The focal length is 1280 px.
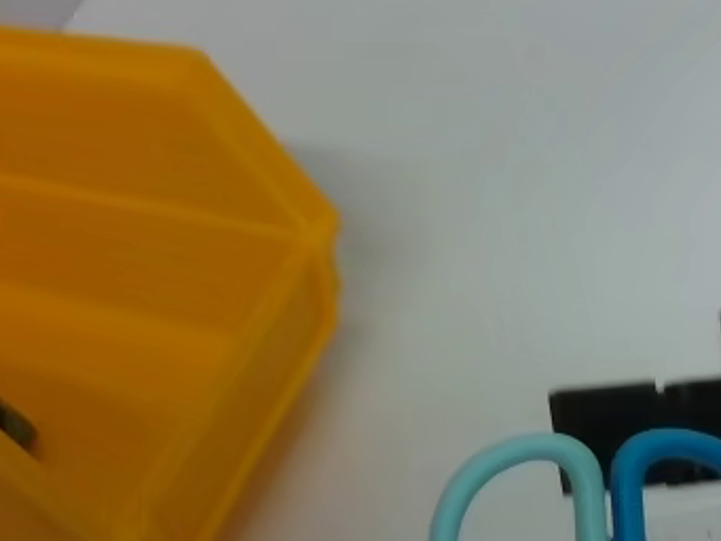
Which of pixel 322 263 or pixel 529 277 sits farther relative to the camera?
pixel 529 277

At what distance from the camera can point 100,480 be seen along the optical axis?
1.407 ft

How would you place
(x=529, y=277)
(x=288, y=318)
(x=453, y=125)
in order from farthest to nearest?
(x=453, y=125)
(x=529, y=277)
(x=288, y=318)

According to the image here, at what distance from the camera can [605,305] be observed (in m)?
0.444

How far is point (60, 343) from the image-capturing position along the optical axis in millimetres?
478

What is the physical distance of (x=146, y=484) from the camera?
345 millimetres

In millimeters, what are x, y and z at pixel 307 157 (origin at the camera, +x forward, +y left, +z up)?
(533, 22, 47)

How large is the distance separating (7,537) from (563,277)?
21.1 cm

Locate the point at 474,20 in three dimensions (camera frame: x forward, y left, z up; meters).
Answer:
(0.578, -0.050, 0.111)

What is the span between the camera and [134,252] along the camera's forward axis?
449 millimetres

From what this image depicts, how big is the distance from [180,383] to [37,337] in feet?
0.219

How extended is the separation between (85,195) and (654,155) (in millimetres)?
213

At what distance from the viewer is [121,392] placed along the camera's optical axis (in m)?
0.456

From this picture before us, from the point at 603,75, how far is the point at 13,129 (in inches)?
9.44

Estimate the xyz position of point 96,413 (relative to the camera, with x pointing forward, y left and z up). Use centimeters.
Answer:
(45.0, 9.3, -5.0)

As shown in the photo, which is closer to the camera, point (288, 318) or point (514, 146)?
point (288, 318)

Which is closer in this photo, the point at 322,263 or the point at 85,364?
the point at 322,263

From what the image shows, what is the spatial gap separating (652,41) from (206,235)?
0.224 meters

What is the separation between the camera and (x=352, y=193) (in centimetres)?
51.1

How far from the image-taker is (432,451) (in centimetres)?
41.4

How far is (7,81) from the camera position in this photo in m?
0.417

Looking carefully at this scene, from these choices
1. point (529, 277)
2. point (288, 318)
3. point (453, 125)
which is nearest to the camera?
point (288, 318)

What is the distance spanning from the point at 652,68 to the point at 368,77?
119 mm
